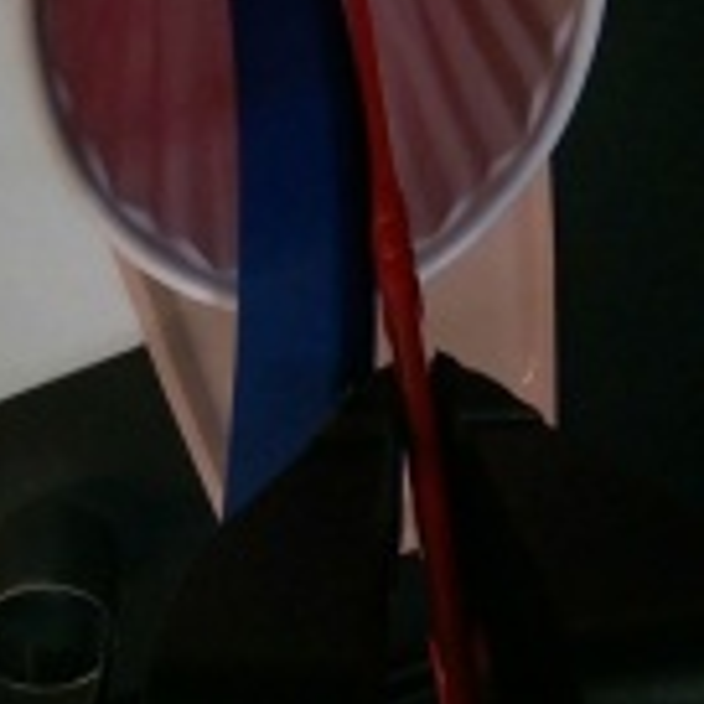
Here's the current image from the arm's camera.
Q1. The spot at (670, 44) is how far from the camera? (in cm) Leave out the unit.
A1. 29.0

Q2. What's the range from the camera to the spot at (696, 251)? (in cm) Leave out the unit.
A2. 34.5

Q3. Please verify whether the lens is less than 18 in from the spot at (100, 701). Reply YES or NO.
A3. YES

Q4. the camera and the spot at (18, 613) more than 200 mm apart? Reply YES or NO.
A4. YES

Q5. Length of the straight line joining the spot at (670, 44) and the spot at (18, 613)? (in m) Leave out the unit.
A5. 0.320

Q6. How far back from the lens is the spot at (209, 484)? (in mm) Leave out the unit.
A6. 348

